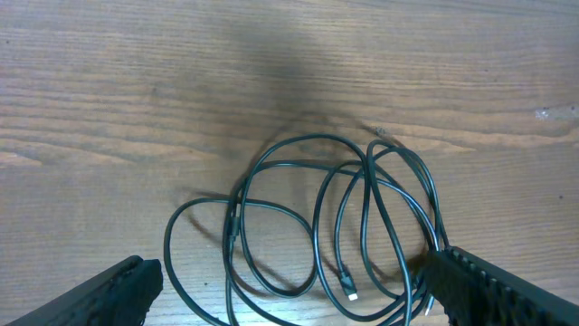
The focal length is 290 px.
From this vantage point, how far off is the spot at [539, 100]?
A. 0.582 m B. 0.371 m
B. 0.371 m
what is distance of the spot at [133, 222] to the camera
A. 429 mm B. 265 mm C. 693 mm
B. 265 mm
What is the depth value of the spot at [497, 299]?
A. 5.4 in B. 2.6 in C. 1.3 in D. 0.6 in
B. 2.6 in
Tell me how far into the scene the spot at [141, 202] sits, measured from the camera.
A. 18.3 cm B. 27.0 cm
B. 27.0 cm
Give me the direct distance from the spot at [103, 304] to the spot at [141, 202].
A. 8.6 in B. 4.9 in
A. 8.6 in
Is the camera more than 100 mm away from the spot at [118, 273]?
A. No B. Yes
A. No
